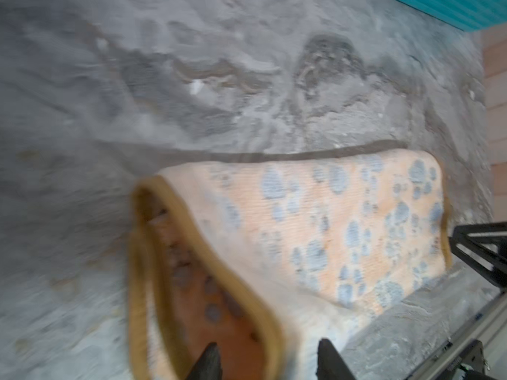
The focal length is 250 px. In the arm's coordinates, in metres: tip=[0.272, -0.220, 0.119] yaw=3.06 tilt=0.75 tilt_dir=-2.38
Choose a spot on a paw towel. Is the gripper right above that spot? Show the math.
Paw towel: at (323, 222)
Where the gripper would land: (188, 295)
Gap right in the image ≈ 0.112 m
Gap up in the image ≈ 0.051 m
Image right, in the arm's axes = (cos(yaw), sin(yaw)) = (cos(3.06), sin(3.06)) = (-0.997, 0.082)
Image up, in the arm's axes = (-sin(yaw), cos(yaw)) = (-0.082, -0.997)
Move = gap right × image right + gap up × image up = 0.112 × (-0.997, 0.082) + 0.051 × (-0.082, -0.997) = (-0.116, -0.042) m
New position = tip + move = (0.272, -0.220) + (-0.116, -0.042) = (0.156, -0.262) m
Distance to move = √((-0.116)² + (-0.042)²) = 0.123 m
Lined up (within 0.02 m)? 0.123 ≥ 0.02, so no
